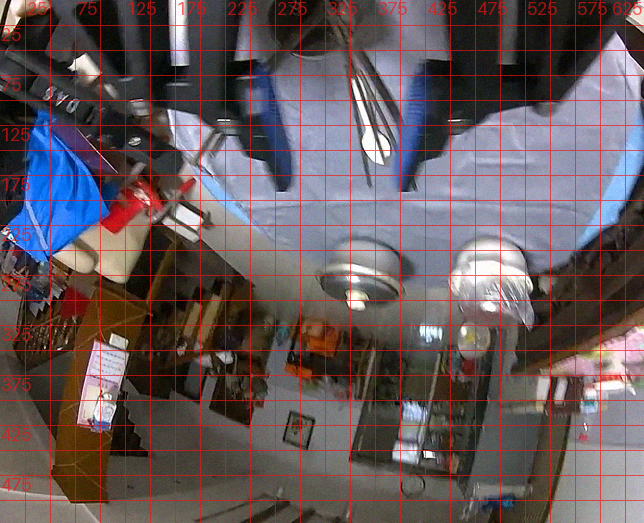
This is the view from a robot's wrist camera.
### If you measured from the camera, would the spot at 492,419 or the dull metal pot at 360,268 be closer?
When the spot at 492,419 and the dull metal pot at 360,268 are compared by distance to the camera, the closer is the dull metal pot at 360,268.

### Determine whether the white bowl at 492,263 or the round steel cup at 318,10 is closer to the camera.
Between the white bowl at 492,263 and the round steel cup at 318,10, the one that comes first in depth is the round steel cup.

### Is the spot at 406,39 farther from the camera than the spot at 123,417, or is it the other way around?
Between the spot at 406,39 and the spot at 123,417, the one lying at greater depth is the spot at 123,417.

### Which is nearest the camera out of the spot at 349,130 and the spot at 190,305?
Of the spot at 349,130 and the spot at 190,305, the lower depth value goes to the spot at 349,130.

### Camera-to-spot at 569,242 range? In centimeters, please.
By my estimate, the spot at 569,242 is 46.6 cm from the camera.

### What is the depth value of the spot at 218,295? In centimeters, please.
From where the picture was taken, the spot at 218,295 is about 345.2 cm away.

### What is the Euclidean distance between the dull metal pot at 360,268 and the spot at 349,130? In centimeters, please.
The direct distance between the dull metal pot at 360,268 and the spot at 349,130 works out to 31.7 cm.

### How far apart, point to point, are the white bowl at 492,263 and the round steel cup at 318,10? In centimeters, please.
The straight-line distance between the white bowl at 492,263 and the round steel cup at 318,10 is 50.5 cm.

